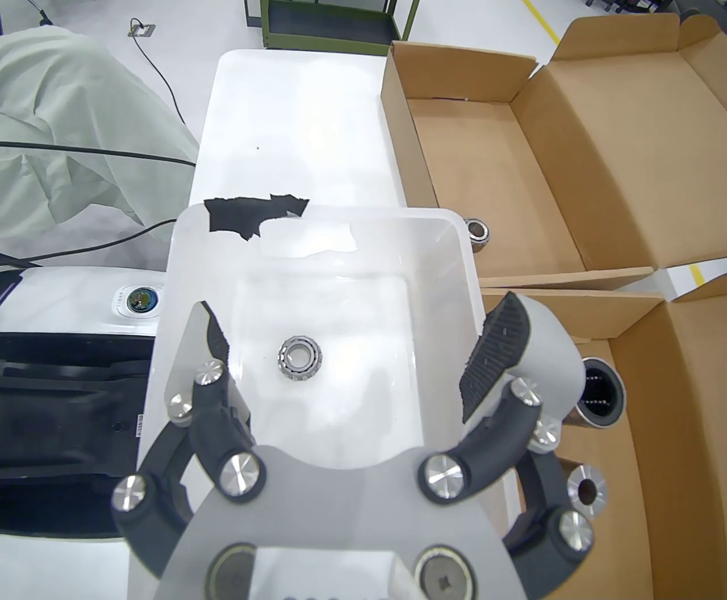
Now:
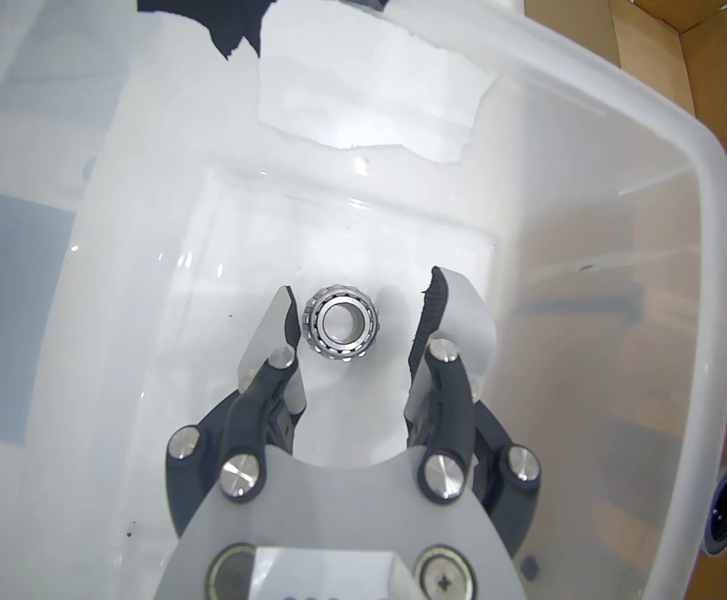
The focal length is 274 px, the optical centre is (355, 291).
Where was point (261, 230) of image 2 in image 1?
[269, 306]
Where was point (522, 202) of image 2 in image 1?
[398, 257]
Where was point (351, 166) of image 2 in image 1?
[309, 263]
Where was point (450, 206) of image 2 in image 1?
[367, 268]
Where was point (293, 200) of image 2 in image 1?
[283, 286]
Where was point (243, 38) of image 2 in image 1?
[253, 234]
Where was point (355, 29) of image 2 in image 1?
[293, 224]
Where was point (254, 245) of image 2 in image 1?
[267, 315]
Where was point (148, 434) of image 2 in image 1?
hidden
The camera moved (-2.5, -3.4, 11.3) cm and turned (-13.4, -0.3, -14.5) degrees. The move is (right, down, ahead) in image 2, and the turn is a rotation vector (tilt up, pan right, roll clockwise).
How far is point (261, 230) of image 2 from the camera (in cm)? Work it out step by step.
In image 1: (269, 306)
Lens distortion: small
With the camera's turn undone = (269, 306) rotated by (13.4, 0.3, 14.5) degrees = (276, 220)
Shift in x = 276 - 261 = 15 px
Pixels from centre = 276 - 355 = -79 px
Depth = (focal length * move right - pixels from centre * move ahead) / shift = (274 * (-2.5) - (-79) * 11.3) / 15 = (-685 - (-892.7)) / 15 = 207.7 / 15 = 13.8 cm
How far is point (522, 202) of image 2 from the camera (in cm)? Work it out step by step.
In image 1: (398, 257)
Lens distortion: small
With the camera's turn undone = (398, 257) rotated by (13.4, 0.3, 14.5) degrees = (418, 202)
Shift in x = 418 - 522 = -104 px
Pixels from centre = 418 - 355 = 63 px
Depth = (focal length * move right - pixels from centre * move ahead) / shift = (274 * (-2.5) - 63 * 11.3) / (-104) = (-685 - 711.9) / (-104) = -1396.9 / (-104) = 13.4 cm
